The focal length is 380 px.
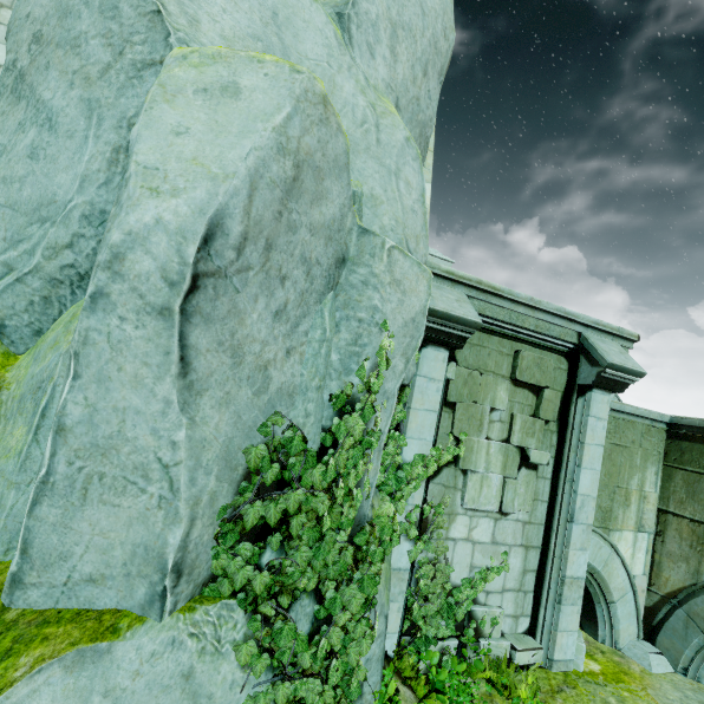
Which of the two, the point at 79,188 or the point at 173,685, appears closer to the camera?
the point at 173,685

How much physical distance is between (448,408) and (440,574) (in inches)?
104

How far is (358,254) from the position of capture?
3.59 m

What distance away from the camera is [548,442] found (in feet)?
22.6

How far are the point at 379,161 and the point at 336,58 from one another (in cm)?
125

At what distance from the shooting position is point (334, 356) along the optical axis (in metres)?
3.48

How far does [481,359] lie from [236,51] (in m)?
5.28

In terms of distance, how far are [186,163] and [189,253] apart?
62cm

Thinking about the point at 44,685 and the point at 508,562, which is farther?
the point at 508,562

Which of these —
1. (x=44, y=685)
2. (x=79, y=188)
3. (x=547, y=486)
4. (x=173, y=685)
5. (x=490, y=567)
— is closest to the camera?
(x=44, y=685)

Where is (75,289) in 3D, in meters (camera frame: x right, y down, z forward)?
(-2.61, -0.58, 3.52)

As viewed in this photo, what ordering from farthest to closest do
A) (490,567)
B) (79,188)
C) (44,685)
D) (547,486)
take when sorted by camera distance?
(547,486), (490,567), (79,188), (44,685)

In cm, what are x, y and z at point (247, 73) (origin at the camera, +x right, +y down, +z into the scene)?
(-76, -202, 278)

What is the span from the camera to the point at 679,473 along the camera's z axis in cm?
799

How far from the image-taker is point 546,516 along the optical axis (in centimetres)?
679

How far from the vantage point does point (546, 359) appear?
6762 mm

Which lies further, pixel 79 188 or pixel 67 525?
pixel 79 188

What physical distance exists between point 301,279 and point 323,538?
211cm

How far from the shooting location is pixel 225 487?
2697mm

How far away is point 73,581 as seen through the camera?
2.41 metres

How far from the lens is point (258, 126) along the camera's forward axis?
2581 mm

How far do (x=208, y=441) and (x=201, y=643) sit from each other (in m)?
1.39

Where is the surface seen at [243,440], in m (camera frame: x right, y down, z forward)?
(-0.81, 0.66, 2.81)
